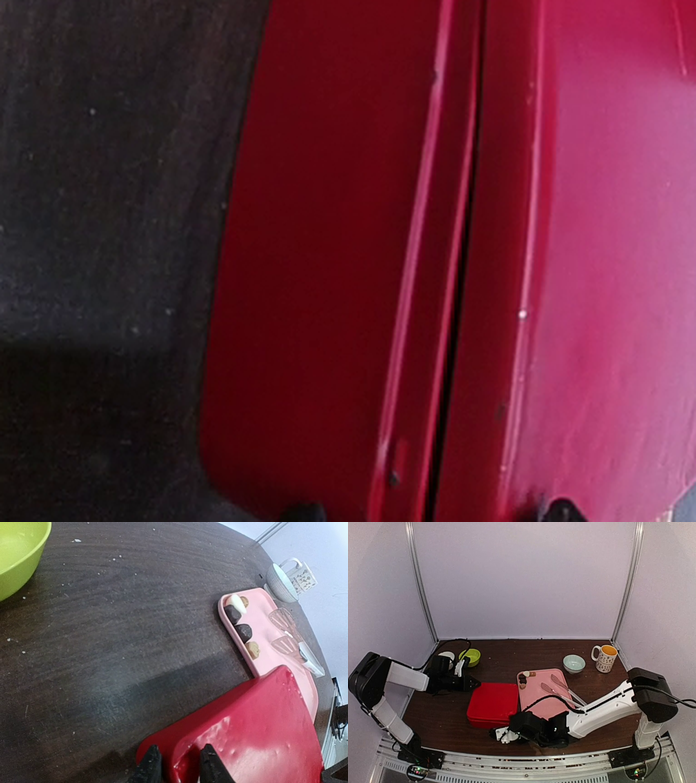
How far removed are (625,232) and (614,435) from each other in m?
0.04

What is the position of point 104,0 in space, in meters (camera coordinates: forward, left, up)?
(0.108, 0.049, 0.049)

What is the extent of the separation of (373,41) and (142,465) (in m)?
0.10

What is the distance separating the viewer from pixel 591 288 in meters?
0.10

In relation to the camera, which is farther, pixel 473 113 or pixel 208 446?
pixel 208 446

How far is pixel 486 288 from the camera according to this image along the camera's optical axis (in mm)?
87

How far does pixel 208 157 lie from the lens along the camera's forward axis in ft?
0.42

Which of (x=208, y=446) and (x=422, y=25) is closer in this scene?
(x=422, y=25)

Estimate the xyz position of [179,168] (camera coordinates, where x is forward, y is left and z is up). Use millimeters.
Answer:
(122, 35, 18)

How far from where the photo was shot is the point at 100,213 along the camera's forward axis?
112 millimetres

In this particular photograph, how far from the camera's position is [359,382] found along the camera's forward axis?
96mm

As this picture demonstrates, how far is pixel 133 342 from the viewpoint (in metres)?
0.12

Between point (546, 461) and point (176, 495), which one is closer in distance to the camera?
point (546, 461)

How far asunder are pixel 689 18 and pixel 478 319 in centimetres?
14.0

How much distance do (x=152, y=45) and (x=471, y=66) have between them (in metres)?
0.07

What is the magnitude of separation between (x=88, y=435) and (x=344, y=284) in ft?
0.20

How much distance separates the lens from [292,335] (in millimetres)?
107

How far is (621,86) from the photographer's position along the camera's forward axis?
11.2cm

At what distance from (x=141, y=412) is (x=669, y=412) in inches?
5.19

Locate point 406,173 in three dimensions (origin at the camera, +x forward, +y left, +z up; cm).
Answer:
(9.5, -0.9, 1.4)

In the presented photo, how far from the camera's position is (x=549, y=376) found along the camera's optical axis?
90mm
